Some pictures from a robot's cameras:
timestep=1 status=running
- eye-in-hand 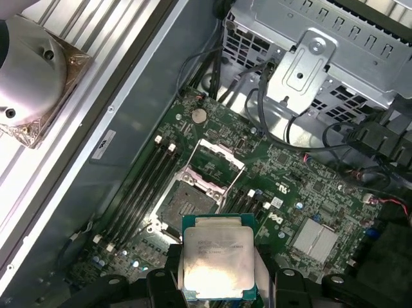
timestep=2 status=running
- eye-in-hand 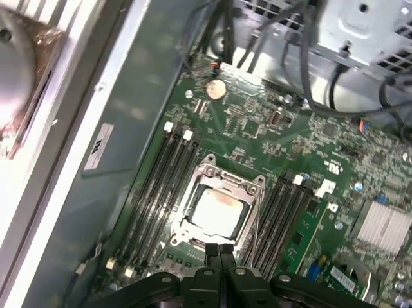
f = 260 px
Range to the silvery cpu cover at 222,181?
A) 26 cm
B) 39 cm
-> A) 26 cm
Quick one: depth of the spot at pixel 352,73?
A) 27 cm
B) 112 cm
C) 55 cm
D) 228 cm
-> A) 27 cm
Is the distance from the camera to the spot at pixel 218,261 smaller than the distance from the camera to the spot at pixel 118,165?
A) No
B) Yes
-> B) Yes
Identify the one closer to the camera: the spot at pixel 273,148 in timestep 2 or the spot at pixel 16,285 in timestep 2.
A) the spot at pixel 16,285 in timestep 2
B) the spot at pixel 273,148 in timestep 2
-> A) the spot at pixel 16,285 in timestep 2
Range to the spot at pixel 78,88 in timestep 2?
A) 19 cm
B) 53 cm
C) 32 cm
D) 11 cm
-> D) 11 cm
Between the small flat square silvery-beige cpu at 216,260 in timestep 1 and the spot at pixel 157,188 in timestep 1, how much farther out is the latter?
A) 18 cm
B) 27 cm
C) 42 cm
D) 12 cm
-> A) 18 cm
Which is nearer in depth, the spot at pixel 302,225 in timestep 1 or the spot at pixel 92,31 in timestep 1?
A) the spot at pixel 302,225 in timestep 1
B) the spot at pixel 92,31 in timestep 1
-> A) the spot at pixel 302,225 in timestep 1
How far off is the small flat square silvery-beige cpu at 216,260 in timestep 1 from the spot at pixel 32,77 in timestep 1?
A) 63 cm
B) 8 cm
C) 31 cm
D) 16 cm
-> C) 31 cm
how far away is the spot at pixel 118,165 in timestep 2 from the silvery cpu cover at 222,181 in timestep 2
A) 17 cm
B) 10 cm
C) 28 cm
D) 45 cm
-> B) 10 cm
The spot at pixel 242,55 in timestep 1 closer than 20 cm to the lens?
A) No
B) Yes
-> A) No
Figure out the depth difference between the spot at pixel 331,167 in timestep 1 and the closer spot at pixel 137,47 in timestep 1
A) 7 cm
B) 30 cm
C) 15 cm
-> C) 15 cm
